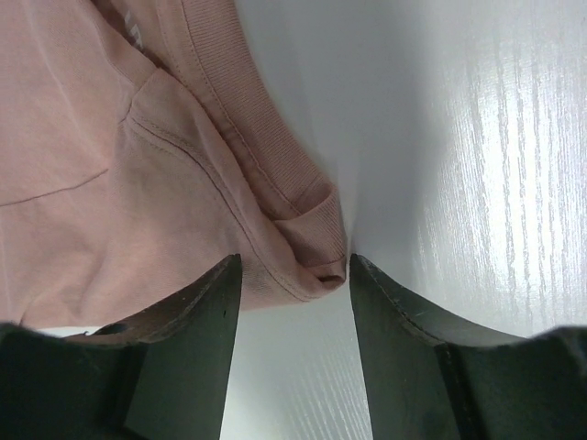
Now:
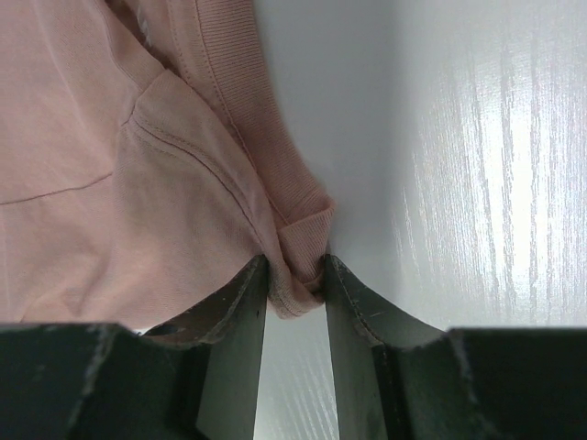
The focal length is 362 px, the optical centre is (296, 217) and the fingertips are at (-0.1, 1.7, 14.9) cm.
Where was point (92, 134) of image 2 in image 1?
[85, 134]
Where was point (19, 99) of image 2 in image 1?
[13, 103]
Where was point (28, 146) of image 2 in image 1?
[23, 149]
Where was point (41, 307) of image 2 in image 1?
[41, 305]
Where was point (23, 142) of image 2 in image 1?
[17, 145]
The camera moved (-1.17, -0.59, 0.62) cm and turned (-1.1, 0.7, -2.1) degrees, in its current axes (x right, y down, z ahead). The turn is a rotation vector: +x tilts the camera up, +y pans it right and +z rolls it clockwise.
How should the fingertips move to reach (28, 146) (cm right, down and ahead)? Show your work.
Match in image 1: (23, 149)
Lens distortion: too large to triangulate
Depth by eye ≈ 17.1 cm
Right of the camera = (x - centre x) × depth / focal length = (28 - 296) × 17.1 / 362 = -12.7 cm
Down from the camera = (y - centre y) × depth / focal length = (146 - 217) × 17.1 / 362 = -3.4 cm
From the fingertips = (right, down, depth) - fingertips = (-12.7, -3.4, 17.1) - (-0.1, 1.7, 14.9) = (-12.6, -5.1, 2.2) cm
Would the fingertips close on that exact spot? no
